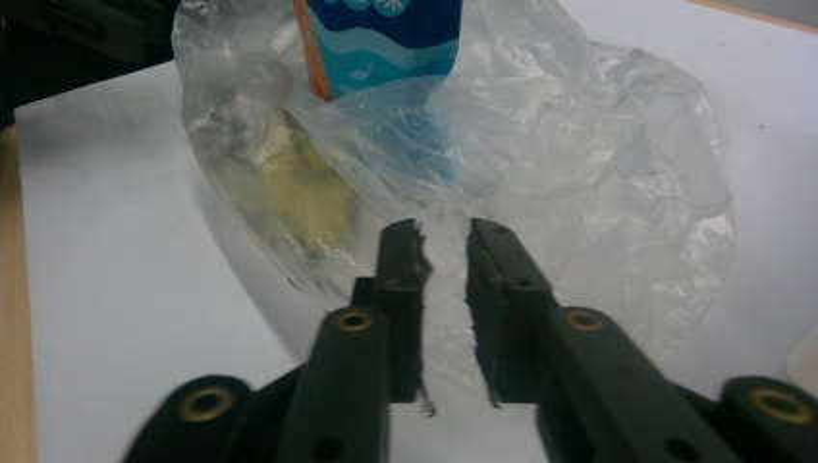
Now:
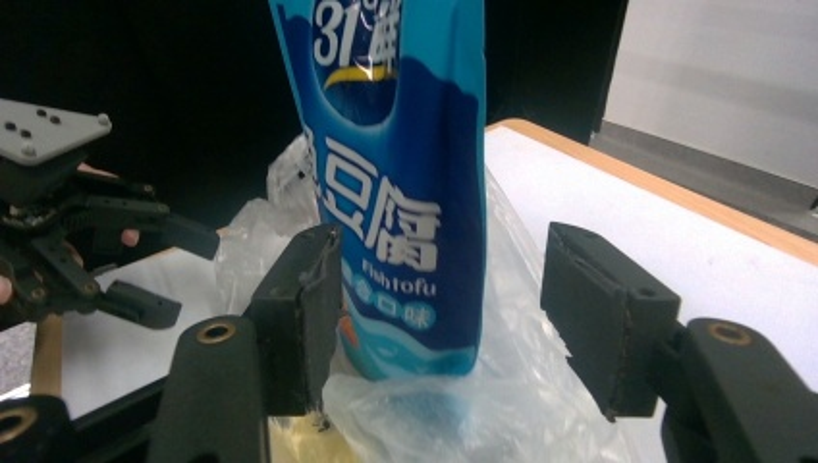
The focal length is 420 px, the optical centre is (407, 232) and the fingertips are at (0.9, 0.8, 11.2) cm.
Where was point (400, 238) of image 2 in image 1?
out of view
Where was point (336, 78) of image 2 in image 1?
out of view
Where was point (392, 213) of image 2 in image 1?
out of view
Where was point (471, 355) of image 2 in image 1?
[453, 52]
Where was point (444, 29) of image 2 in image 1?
out of view
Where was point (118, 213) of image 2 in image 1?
out of view
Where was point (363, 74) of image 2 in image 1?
out of view
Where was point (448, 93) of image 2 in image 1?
out of view
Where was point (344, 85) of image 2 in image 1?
out of view
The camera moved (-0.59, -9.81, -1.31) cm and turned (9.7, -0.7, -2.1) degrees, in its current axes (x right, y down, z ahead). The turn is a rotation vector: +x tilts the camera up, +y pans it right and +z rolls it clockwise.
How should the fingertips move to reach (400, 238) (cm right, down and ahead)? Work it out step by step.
Match in image 1: out of view, so can't triangulate
Depth by eye ~ 16.2 cm
Right of the camera = (x - centre x) * depth / focal length = (400 - 407) * 16.2 / 420 = -0.3 cm
Down from the camera = (y - centre y) * depth / focal length = (238 - 232) * 16.2 / 420 = 0.2 cm
From the fingertips = (right, down, depth) - fingertips = (-0.3, 0.2, 16.2) - (0.9, 0.8, 11.2) = (-1.2, -0.6, 5.0) cm
Between the fingers? no
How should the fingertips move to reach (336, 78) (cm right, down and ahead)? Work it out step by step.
Match in image 1: out of view, so can't triangulate
Depth by eye ~ 17.4 cm
Right of the camera = (x - centre x) * depth / focal length = (336 - 407) * 17.4 / 420 = -2.9 cm
Down from the camera = (y - centre y) * depth / focal length = (78 - 232) * 17.4 / 420 = -6.4 cm
From the fingertips = (right, down, depth) - fingertips = (-2.9, -6.4, 17.4) - (0.9, 0.8, 11.2) = (-3.8, -7.2, 6.2) cm
Between the fingers? no
